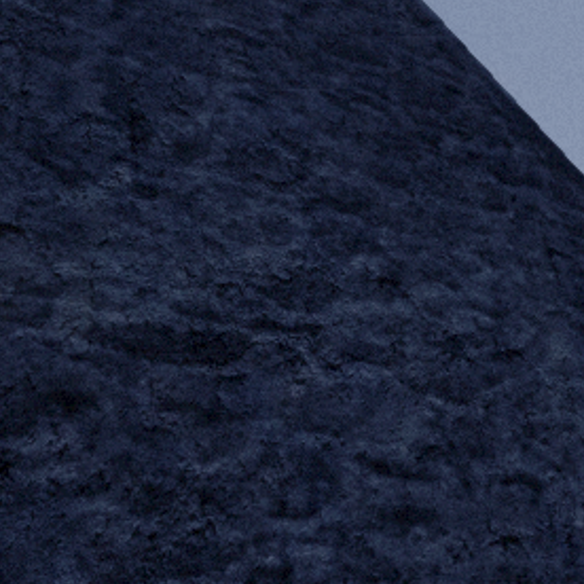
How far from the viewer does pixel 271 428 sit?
212 centimetres

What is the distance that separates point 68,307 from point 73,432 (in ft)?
1.28

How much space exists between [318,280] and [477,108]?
59.3 inches

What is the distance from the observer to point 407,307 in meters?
2.59

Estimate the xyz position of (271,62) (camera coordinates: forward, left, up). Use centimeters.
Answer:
(296, 8, 96)

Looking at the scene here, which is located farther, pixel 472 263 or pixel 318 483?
pixel 472 263

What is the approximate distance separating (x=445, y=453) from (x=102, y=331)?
1228mm

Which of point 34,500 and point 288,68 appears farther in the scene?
point 288,68

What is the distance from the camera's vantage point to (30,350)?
6.44 ft

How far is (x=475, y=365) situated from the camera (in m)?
2.59

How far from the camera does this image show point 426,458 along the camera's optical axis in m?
2.29

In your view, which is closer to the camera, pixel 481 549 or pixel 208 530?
pixel 208 530

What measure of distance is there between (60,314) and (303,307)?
81 centimetres

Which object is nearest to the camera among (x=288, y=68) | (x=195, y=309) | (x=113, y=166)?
(x=195, y=309)

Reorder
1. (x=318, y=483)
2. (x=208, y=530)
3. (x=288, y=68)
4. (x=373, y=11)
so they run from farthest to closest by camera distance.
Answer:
(x=373, y=11)
(x=288, y=68)
(x=318, y=483)
(x=208, y=530)

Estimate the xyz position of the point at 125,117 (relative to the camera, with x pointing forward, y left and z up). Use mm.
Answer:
(2510, 585, 611)

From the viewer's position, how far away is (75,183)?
2295 mm

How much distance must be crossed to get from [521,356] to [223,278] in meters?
1.27

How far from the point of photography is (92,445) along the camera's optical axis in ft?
6.21

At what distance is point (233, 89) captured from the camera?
2792 mm

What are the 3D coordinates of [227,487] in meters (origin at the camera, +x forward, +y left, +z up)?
(1.98, 0.19, -0.59)

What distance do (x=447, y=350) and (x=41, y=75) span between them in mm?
1752

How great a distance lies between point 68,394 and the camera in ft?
6.37
